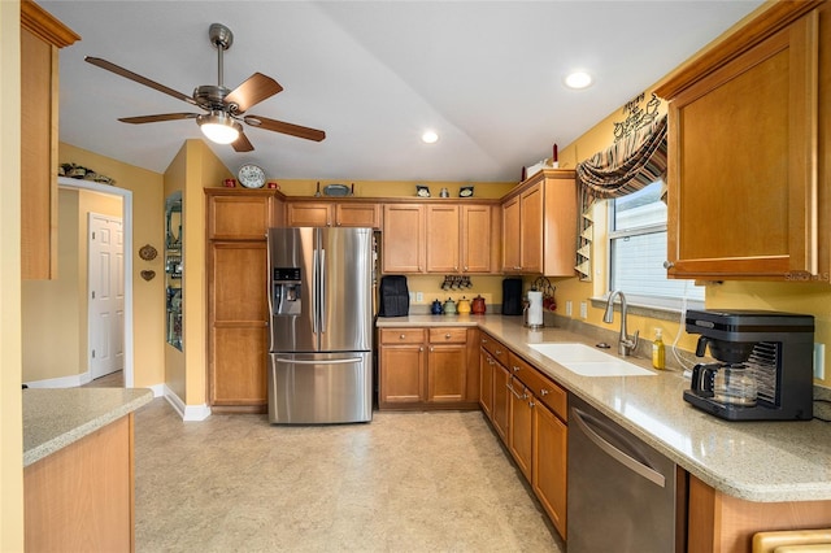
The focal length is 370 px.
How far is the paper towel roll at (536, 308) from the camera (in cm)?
325.6
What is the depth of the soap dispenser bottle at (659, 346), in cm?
189.6
